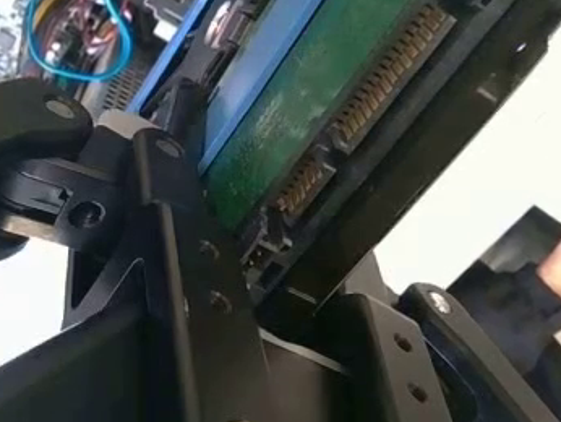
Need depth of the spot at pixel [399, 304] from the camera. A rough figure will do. About 12 cm
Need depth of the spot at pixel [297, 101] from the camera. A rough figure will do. About 11 cm
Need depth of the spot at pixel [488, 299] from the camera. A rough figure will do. About 76 cm
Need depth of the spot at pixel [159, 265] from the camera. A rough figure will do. About 9 cm
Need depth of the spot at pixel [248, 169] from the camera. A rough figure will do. About 12 cm
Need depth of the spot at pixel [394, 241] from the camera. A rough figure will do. About 55 cm
